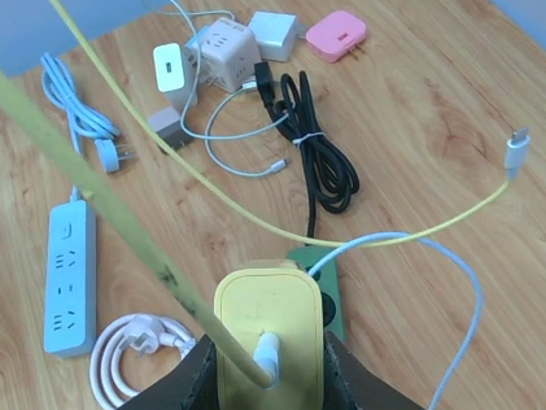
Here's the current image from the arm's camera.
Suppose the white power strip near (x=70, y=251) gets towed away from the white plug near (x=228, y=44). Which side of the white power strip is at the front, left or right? Left
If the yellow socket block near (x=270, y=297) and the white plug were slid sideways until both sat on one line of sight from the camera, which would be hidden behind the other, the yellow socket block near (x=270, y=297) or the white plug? The white plug
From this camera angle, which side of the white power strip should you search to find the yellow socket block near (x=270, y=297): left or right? Right
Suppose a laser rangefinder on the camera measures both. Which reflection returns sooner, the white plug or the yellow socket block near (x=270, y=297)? The yellow socket block
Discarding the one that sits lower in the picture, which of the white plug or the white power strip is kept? The white plug
